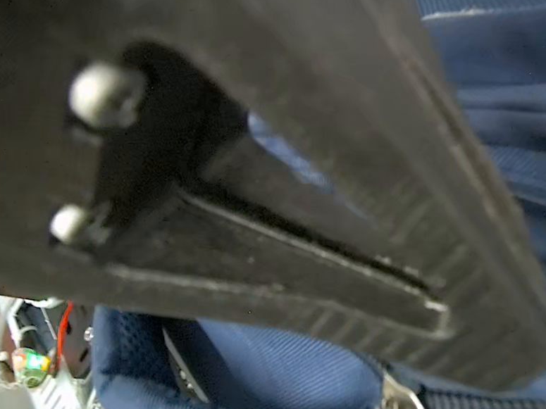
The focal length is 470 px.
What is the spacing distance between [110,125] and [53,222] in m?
0.017

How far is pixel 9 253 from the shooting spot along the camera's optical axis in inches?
2.77

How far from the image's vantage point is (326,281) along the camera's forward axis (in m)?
0.068

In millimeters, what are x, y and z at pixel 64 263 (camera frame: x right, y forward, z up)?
(-26, 70, -7)

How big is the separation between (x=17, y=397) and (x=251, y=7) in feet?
1.619

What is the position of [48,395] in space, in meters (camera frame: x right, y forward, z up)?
(-0.168, 0.433, -0.141)

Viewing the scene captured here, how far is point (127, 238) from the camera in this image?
0.239 ft

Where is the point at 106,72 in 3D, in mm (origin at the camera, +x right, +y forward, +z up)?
(-15, 50, 12)

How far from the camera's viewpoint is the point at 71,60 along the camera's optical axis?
1.90 inches

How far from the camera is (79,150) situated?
55 millimetres

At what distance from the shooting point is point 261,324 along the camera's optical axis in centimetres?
7.3

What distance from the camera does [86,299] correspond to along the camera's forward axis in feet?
0.247

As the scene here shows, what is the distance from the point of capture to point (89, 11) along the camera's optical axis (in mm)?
45

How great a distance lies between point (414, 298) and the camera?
65 millimetres
